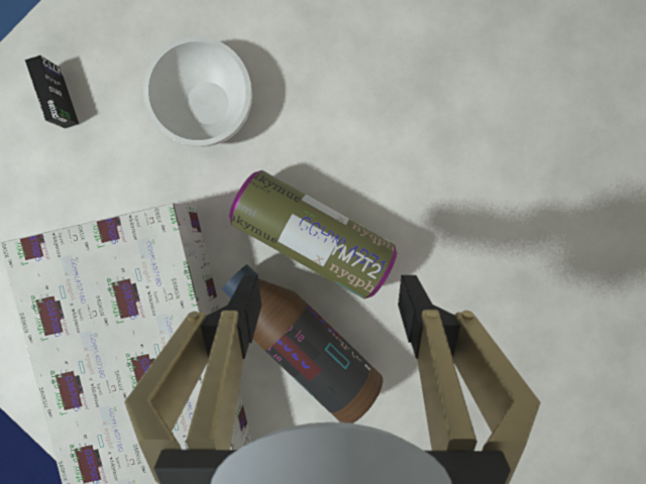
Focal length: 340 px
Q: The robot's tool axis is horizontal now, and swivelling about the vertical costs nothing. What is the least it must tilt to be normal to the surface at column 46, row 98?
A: About 89°
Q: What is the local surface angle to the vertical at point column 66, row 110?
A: About 0°
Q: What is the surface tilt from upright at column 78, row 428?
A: About 90°
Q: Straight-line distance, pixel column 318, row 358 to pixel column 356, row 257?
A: About 0.084 m
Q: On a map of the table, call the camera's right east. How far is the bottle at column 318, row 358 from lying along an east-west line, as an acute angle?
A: About 44°
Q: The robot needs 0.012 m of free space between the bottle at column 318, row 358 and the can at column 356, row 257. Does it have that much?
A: Yes
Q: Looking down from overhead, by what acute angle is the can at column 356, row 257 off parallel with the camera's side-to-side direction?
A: About 29°
